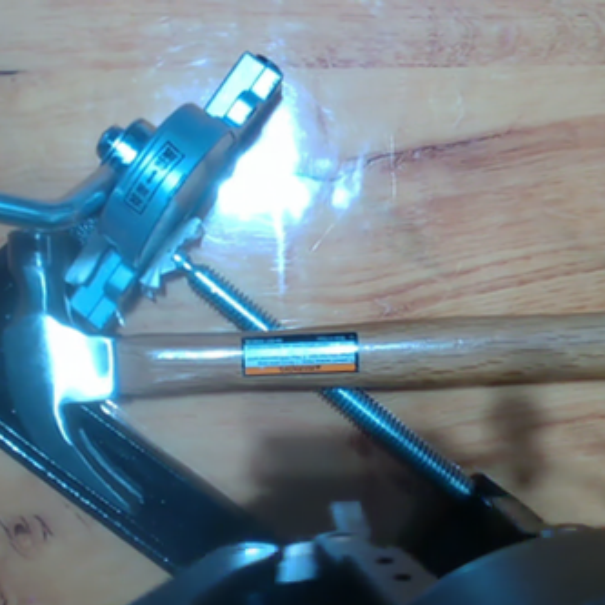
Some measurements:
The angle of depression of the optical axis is 87 degrees.
